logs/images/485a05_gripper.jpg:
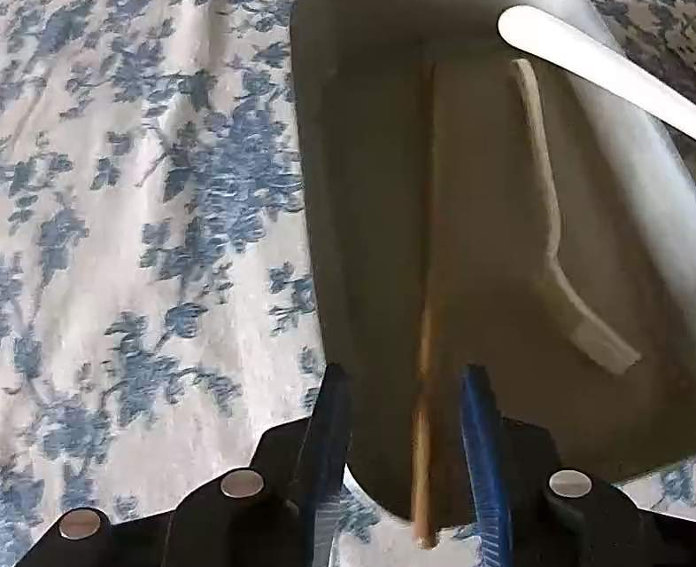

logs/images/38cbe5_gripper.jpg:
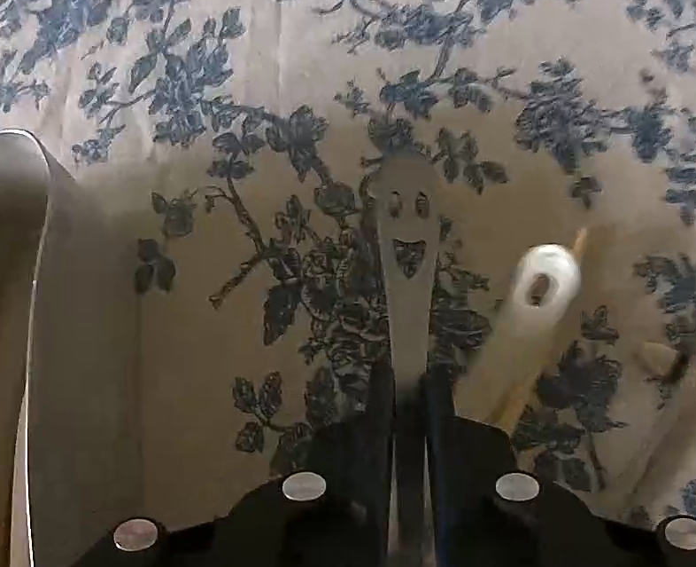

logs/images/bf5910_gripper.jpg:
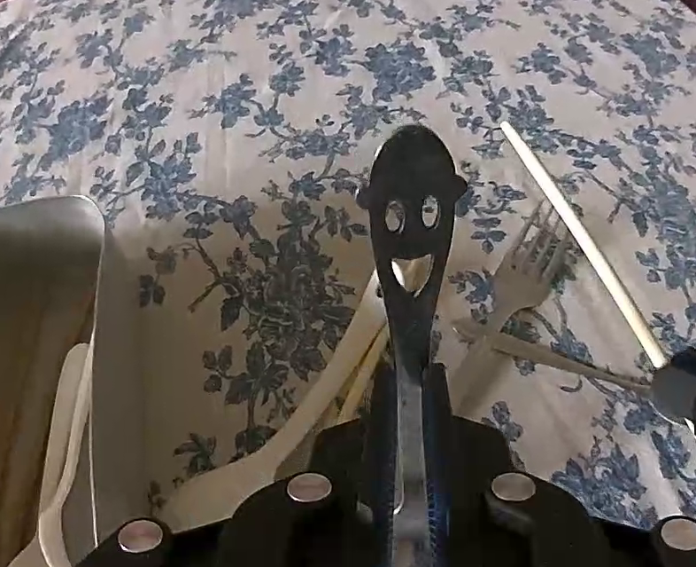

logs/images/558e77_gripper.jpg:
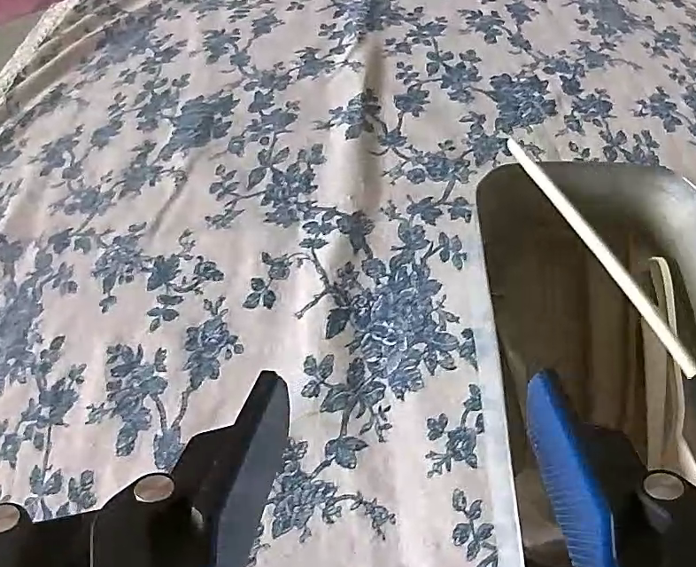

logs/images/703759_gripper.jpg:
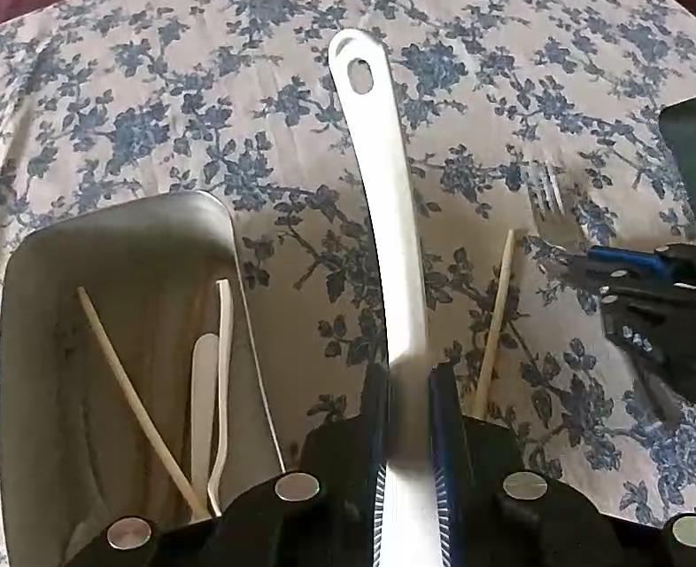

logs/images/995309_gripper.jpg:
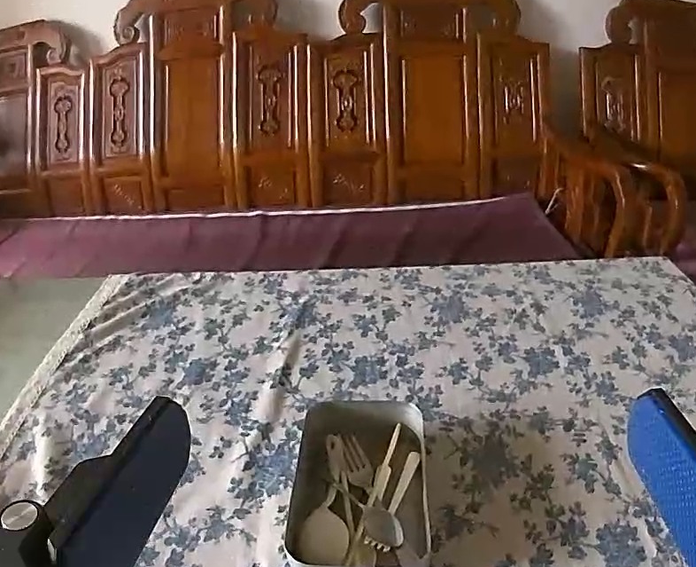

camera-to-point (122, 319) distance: 842 mm
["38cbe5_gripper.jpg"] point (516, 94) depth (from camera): 175 mm
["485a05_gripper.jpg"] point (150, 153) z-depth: 247 mm
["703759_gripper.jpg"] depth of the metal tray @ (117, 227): 263 mm
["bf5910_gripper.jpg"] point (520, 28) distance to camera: 399 mm
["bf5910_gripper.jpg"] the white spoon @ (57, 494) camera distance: 197 mm
